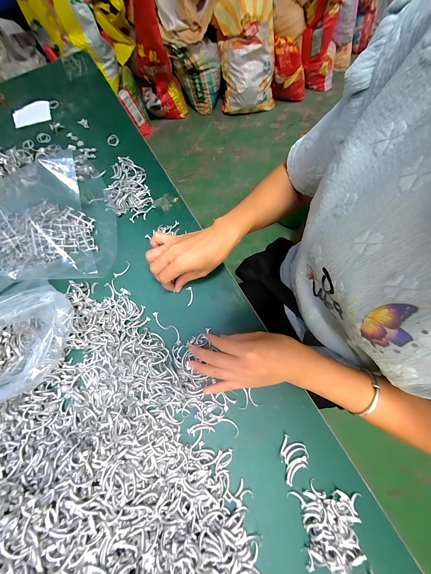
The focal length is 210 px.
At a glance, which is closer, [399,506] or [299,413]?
[299,413]

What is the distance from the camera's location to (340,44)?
1.464 metres

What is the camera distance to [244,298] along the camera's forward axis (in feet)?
1.071

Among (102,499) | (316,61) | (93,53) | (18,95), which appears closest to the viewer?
(102,499)

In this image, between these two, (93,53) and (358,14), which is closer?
(93,53)

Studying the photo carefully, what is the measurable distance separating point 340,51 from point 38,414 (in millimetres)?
2499

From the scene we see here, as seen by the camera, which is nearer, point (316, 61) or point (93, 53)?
point (93, 53)

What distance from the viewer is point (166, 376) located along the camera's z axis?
0.297 m

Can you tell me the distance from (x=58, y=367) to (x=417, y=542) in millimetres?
1376

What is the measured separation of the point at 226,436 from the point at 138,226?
348 millimetres

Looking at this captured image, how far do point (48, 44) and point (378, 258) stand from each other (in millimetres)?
1598

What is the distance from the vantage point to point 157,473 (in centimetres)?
26.1

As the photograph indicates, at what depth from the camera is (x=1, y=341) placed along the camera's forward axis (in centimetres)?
29.3

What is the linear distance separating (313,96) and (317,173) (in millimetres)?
1766

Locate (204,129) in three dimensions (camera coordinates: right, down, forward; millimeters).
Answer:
(-75, -1077, 1424)

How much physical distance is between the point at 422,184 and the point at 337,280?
10.1cm

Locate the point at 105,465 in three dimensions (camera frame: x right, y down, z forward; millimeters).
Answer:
(-131, 213, 249)

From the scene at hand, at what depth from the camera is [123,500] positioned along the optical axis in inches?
9.40

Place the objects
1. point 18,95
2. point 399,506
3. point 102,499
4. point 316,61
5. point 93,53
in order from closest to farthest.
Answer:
point 102,499 → point 18,95 → point 399,506 → point 93,53 → point 316,61

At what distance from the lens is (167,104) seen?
1.359 meters

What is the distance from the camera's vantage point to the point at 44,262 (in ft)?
1.122

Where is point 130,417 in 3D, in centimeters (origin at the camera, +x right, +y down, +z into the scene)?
(-11.1, 17.0, 27.1)

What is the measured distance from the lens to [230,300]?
32.8cm
